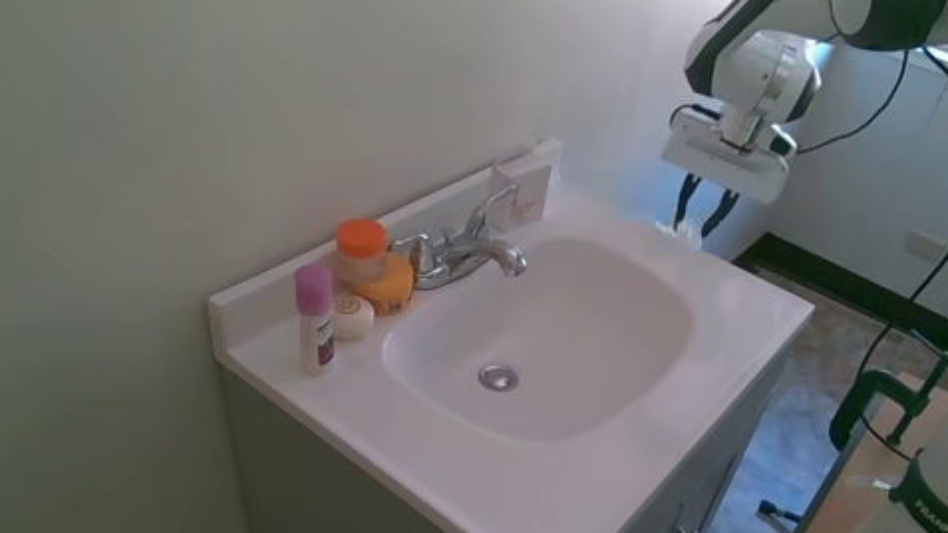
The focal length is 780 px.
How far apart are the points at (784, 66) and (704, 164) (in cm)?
21.2
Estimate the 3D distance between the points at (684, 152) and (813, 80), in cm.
22.7
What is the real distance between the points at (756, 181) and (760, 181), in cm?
0.6
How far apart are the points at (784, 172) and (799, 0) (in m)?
0.36
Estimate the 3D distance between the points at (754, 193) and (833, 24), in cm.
38.3
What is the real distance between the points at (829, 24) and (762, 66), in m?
0.17
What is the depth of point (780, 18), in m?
0.88
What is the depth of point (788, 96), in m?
1.02
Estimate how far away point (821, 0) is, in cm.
82.9
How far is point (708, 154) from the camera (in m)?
1.19
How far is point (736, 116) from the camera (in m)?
1.14
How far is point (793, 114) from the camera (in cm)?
104.0
